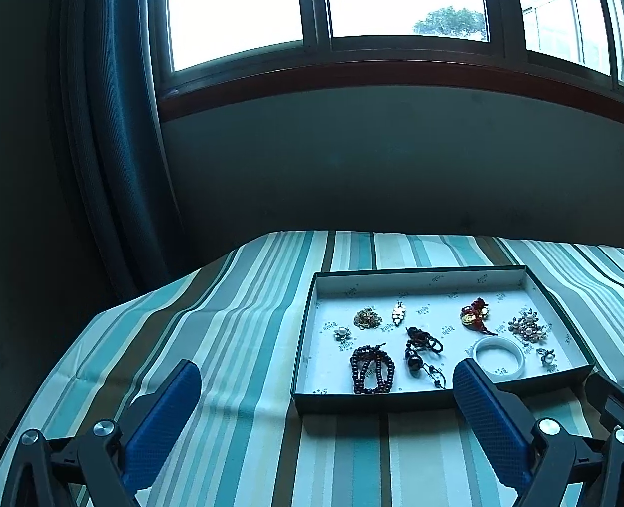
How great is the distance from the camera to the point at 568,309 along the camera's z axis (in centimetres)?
33.6

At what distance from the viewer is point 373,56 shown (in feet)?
2.239

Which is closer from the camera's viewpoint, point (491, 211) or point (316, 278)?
point (316, 278)

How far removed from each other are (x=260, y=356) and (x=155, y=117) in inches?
30.80

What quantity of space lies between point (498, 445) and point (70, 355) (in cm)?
55.5

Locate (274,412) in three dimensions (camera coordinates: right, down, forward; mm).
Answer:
(-40, 159, 277)

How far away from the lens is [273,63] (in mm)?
767

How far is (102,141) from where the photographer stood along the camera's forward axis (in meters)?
0.616

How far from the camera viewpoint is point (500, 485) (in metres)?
0.166

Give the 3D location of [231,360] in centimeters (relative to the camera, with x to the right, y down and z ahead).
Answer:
(-10.0, 13.0, 35.0)

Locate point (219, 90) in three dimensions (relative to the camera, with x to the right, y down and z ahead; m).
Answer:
(-0.269, -0.474, 0.772)

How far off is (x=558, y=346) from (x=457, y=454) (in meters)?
0.208

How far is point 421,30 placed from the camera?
715 millimetres

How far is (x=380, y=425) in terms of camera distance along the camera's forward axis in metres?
0.251

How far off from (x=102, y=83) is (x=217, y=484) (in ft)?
2.812

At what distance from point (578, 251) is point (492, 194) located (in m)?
0.322

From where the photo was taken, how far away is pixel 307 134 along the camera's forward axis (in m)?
0.799

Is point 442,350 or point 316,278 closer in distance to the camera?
point 442,350

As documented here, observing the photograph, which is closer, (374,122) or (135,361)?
(135,361)

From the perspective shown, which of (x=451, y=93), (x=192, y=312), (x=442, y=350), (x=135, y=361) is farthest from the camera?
(x=451, y=93)

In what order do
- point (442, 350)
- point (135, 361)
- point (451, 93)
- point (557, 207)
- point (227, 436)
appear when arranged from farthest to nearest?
point (557, 207), point (451, 93), point (135, 361), point (442, 350), point (227, 436)

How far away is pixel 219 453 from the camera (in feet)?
0.781

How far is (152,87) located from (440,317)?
3.067 feet
